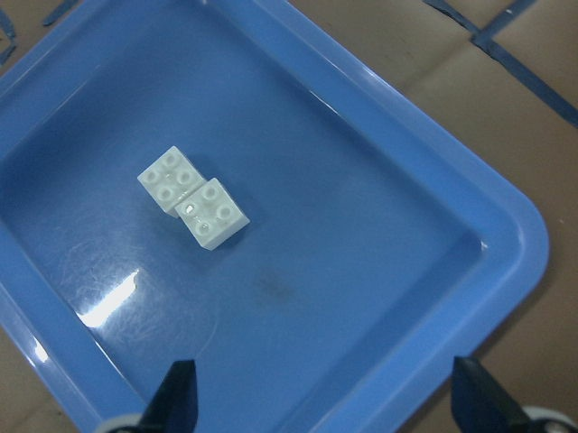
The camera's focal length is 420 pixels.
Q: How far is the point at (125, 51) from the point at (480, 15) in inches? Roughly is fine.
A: ~10 inches
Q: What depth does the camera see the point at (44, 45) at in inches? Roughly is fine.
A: It's 11 inches away.
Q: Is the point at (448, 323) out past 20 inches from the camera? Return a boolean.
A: false
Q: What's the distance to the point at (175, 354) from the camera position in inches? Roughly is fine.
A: About 10 inches from the camera.
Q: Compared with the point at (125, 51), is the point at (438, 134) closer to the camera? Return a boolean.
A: true
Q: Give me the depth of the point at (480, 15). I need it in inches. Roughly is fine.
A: I'd say 11 inches.
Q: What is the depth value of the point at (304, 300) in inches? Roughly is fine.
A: Maybe 10 inches.
